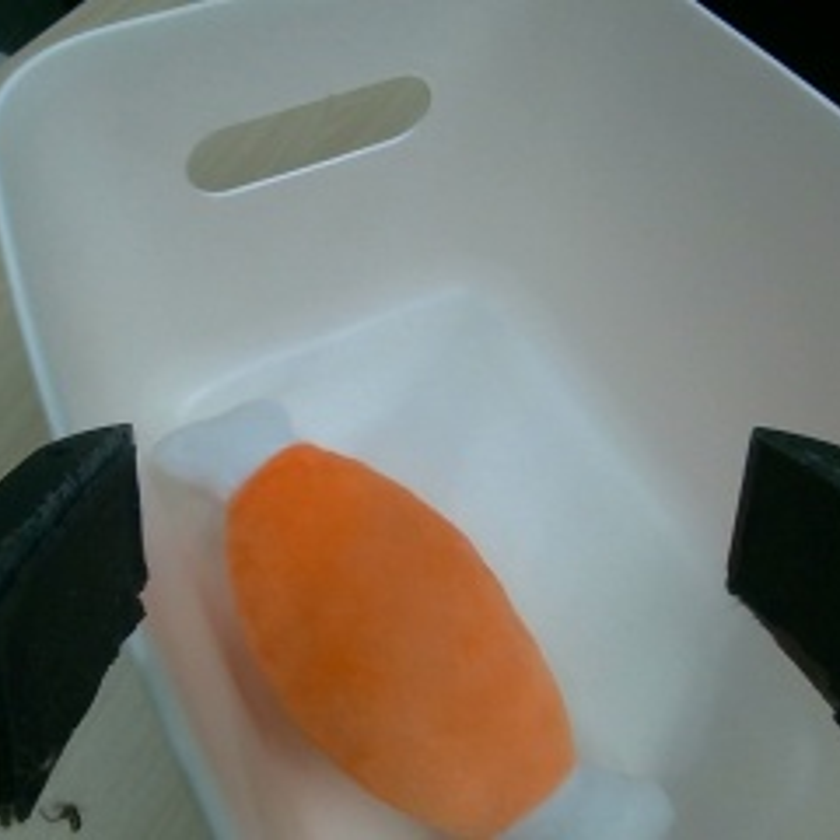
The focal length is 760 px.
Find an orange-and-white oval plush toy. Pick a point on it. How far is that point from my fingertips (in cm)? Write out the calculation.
Where the fingertips would meet: pixel (436, 470), depth ≈ 11.4 cm
Orange-and-white oval plush toy: pixel (393, 652), depth ≈ 21.7 cm
Forward = object depth - fingertip depth = 21.7 - 11.4 = 10.3 cm
Right of the fingertips ≈ -0.3 cm
Down from the fingertips ≈ 5.9 cm
Straight-line distance = √(forward² + right² + down²) = √(10.3² + (-0.3)² + 5.9²) = 11.9 cm
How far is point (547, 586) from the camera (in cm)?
27.0
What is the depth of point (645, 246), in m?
0.26
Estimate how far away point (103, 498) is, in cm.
8.5
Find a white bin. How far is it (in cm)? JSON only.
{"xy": [635, 267], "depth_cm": 26.4}
